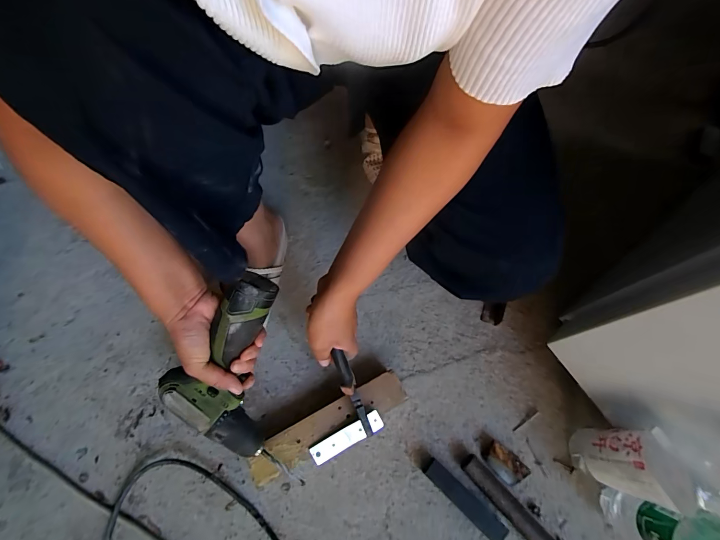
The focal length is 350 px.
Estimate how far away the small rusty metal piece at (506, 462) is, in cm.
48.9
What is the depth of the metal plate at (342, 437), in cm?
46.4
